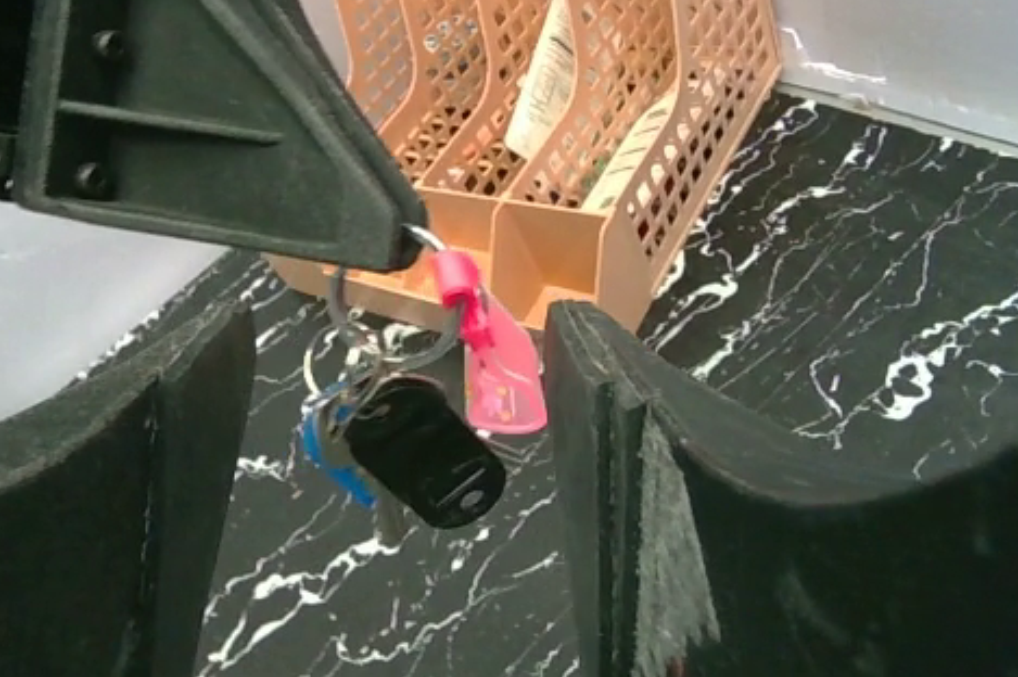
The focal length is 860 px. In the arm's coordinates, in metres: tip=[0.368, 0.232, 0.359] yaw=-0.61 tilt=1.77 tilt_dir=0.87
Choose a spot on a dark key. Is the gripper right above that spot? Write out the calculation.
Dark key: pixel (406, 437)
Spot straight below the gripper: (475, 429)
Error right in the picture ≈ -0.012 m
Error up in the picture ≈ -0.002 m
Picture right, in the arm's axes = (cos(yaw), sin(yaw)) = (cos(-0.61), sin(-0.61)) = (0.820, -0.573)
Picture up, in the arm's axes = (-sin(yaw), cos(yaw)) = (0.573, 0.820)
Move = error right × picture right + error up × picture up = -0.012 × (0.820, -0.573) + (-0.002) × (0.573, 0.820) = (-0.011, 0.005) m
New position = tip + move = (0.368, 0.232) + (-0.011, 0.005) = (0.357, 0.237) m
Distance to move = √((-0.011)² + 0.005²) = 0.012 m
Lined up (within 0.02 m)? 0.012 < 0.02, so yes
